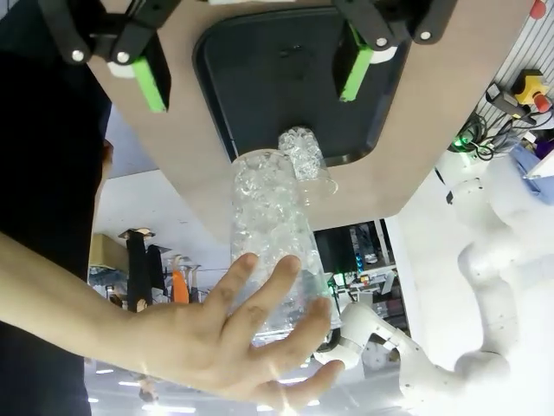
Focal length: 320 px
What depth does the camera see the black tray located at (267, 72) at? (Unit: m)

0.356 m.

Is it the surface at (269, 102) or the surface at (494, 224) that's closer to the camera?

The surface at (269, 102).

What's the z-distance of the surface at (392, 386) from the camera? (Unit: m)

4.450 m.

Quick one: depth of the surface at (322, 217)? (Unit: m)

0.883 m.

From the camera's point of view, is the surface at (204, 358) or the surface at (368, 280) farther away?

The surface at (368, 280).

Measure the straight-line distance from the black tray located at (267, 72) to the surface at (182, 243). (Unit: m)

3.847 m.

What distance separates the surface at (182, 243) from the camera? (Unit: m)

3.905 m.

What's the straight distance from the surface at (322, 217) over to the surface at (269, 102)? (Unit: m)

0.525 m.

